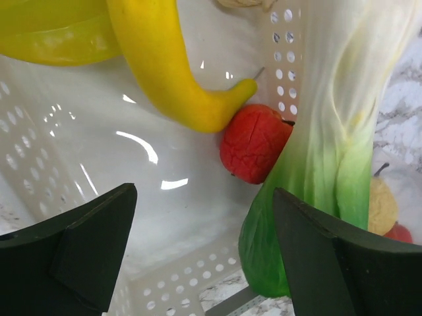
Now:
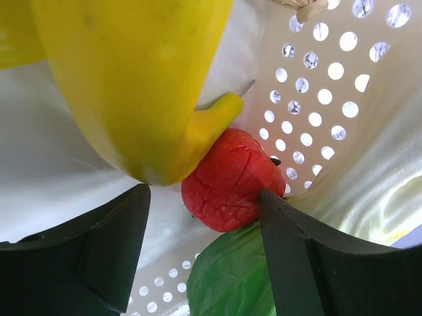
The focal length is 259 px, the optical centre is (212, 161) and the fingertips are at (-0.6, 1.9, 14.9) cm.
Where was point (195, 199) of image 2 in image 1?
[227, 157]
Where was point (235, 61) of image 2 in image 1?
[244, 60]
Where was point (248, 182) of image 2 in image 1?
[259, 135]
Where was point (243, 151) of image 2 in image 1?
[254, 114]
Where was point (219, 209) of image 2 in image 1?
[242, 160]
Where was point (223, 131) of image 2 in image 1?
[242, 105]
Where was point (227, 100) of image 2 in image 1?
[242, 82]
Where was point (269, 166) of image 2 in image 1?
[274, 121]
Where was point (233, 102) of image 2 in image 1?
[247, 83]
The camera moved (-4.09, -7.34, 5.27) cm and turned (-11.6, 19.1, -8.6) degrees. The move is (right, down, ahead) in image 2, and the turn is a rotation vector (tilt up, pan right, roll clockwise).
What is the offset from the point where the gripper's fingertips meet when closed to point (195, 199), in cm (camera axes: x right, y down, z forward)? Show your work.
In image 1: (227, 157)
Lens distortion: small
Corrected for the turn = (227, 157) rotated by (11.6, -19.1, 8.6) degrees = (143, 98)
Parallax in y = 98 - 199 = -101 px
Pixels from centre = 98 - 161 = -63 px
Depth = (focal length * move down - pixels from centre * move ahead) / parallax = (259 * (-7.34) - (-63) * 5.27) / (-101) = (-1901.06 - (-332.01)) / (-101) = -1569.05 / (-101) = 15.5 cm
Right of the camera = (x - centre x) * depth / focal length = (195 - 212) * 15.5 / 259 = -1.0 cm
Down from the camera = (y - centre y) * depth / focal length = (199 - 161) * 15.5 / 259 = 2.3 cm
Offset = (right, down, depth) - fingertips = (-1.0, 2.3, 15.5) - (-0.6, 1.9, 14.9) = (-0.4, 0.4, 0.6) cm
Would closing now pinch that exact spot? yes
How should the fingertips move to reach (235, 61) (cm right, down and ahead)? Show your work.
In image 1: (244, 60)
Lens distortion: small
Corrected for the turn = (244, 60) rotated by (11.6, -19.1, 8.6) degrees = (176, -7)
Parallax in y = -7 - 61 = -68 px
Pixels from centre = -7 - 161 = -168 px
Depth = (focal length * move down - pixels from centre * move ahead) / parallax = (259 * (-7.34) - (-168) * 5.27) / (-68) = (-1901.06 - (-885.36)) / (-68) = -1015.7 / (-68) = 14.9 cm
Right of the camera = (x - centre x) * depth / focal length = (235 - 212) * 14.9 / 259 = 1.3 cm
Down from the camera = (y - centre y) * depth / focal length = (61 - 161) * 14.9 / 259 = -5.8 cm
Offset = (right, down, depth) - fingertips = (1.3, -5.8, 14.9) - (-0.6, 1.9, 14.9) = (1.9, -7.7, 0.0) cm
Would closing now pinch that exact spot? no
